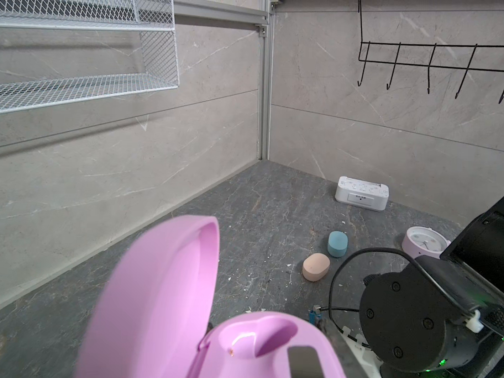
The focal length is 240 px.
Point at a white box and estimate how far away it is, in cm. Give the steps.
Position in the image: (360, 193)
Endpoints: (337, 187), (387, 199)
Apparent size = sqrt((387 - 337)**2 + (199 - 187)**2) = 51 px
Actual size ~ 13.5 cm
Depth = focal length * actual size / apparent size = 240 * 13.5 / 51 = 63.5 cm
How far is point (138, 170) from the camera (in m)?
0.55
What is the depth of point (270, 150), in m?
0.96
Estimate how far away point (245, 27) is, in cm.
69.9
